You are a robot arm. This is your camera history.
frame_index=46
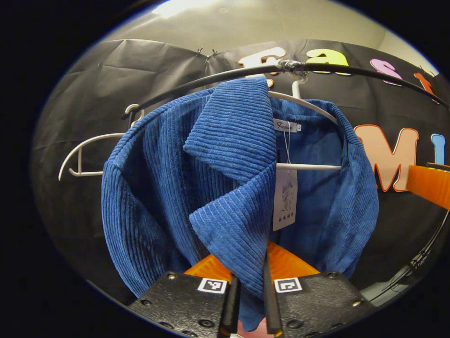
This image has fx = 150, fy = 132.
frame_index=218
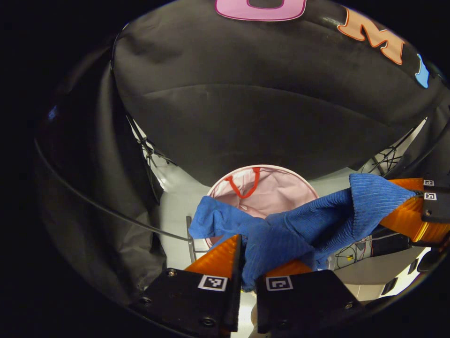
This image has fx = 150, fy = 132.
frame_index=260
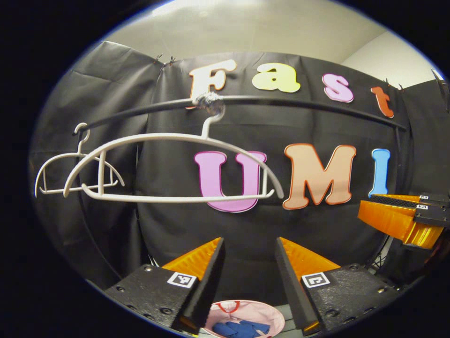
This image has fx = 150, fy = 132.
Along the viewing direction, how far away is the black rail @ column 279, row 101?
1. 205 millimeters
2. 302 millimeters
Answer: 1
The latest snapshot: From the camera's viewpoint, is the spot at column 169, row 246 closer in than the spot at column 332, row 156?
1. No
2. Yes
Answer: 1
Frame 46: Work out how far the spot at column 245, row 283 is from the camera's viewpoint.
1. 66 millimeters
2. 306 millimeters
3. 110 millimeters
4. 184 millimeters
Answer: 1
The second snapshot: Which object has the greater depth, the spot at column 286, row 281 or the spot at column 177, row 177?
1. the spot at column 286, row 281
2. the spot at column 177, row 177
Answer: 2
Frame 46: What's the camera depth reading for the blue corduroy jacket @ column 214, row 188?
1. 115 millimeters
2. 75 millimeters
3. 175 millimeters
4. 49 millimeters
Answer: 1
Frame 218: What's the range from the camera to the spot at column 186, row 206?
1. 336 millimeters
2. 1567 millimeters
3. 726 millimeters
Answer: 3
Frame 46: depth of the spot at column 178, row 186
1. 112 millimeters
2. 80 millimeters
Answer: 1
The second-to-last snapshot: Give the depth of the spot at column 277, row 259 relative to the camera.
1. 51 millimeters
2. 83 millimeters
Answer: 2
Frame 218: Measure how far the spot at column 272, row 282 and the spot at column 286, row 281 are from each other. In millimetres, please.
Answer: 8 millimeters
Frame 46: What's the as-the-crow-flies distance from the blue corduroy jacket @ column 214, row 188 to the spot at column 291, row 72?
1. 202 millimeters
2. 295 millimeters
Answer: 1
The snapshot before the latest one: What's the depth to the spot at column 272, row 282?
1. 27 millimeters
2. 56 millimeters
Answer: 2
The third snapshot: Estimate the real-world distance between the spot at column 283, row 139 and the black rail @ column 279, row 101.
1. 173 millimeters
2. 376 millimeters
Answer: 2
